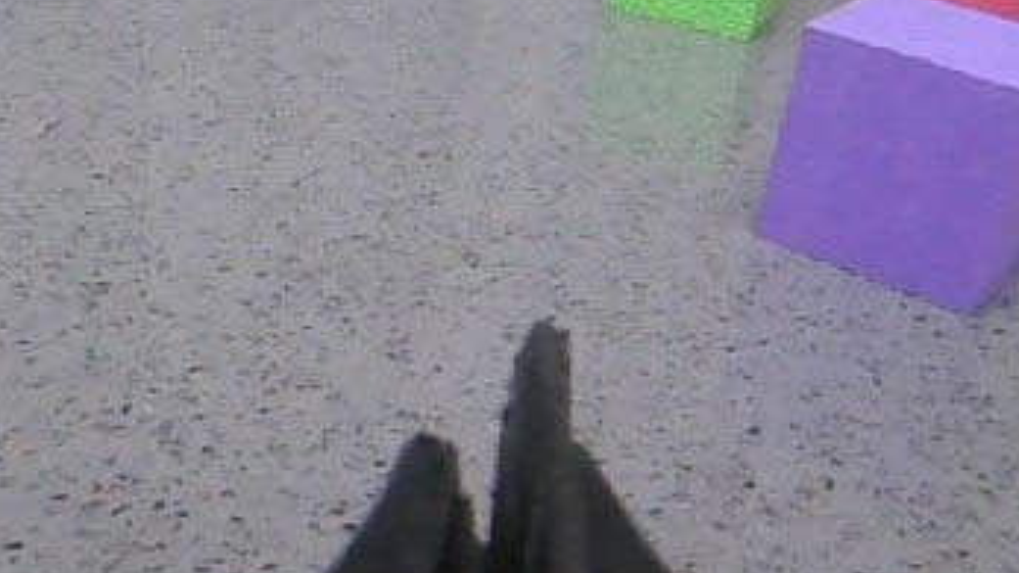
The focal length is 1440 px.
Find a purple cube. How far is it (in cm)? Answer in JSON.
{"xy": [929, 119], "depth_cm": 34.8}
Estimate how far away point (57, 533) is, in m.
0.236
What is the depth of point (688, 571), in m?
0.250
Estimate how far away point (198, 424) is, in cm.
26.9
